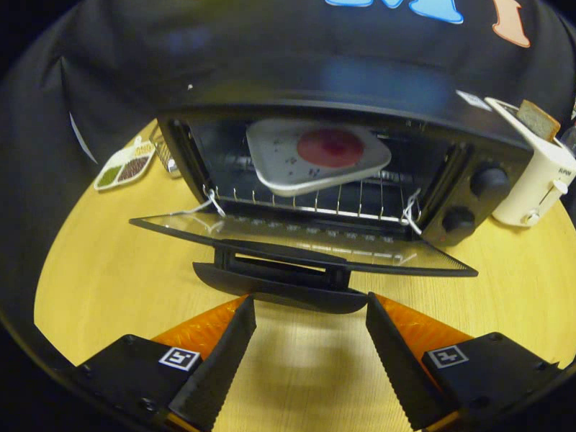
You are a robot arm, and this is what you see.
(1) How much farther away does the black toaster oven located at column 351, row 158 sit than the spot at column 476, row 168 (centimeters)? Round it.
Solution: 12 cm
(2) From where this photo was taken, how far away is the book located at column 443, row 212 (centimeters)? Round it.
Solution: I can't find the book in this picture.
